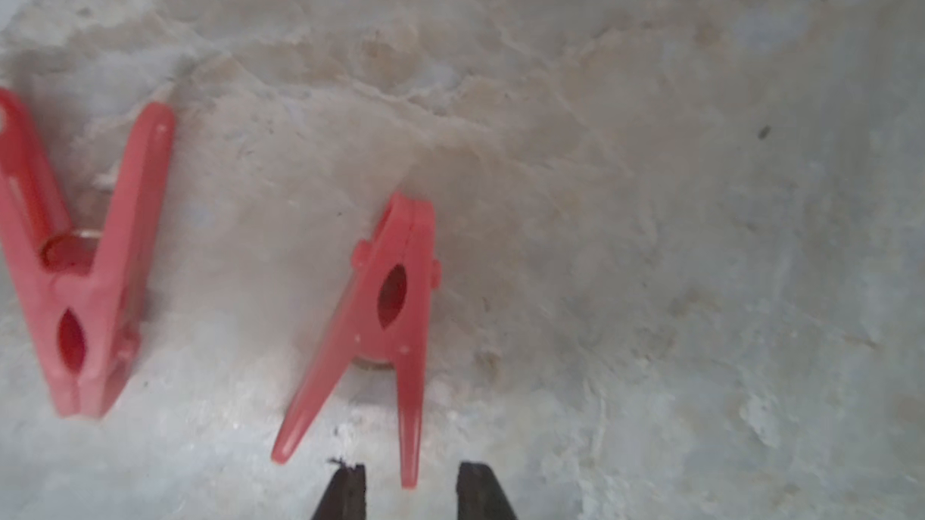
Wrist-cam up/down from the gripper's centerline toward the red clothespin at (76,278): up
end effector to the red clothespin at (76,278) axial: 0.010 m
TCP lateral offset to the red clothespin at (76,278): 0.059 m left
